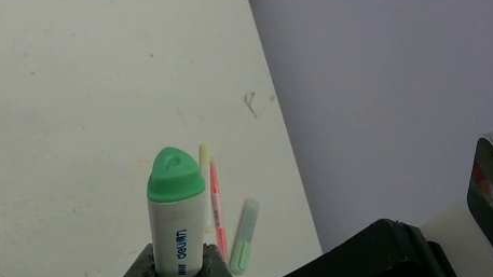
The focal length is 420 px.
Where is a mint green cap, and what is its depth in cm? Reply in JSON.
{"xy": [175, 181], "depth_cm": 10.1}
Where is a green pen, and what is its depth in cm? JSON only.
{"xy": [242, 250], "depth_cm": 58.4}
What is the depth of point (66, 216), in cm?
42.2
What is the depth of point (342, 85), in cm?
75.2
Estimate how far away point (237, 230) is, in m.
0.607
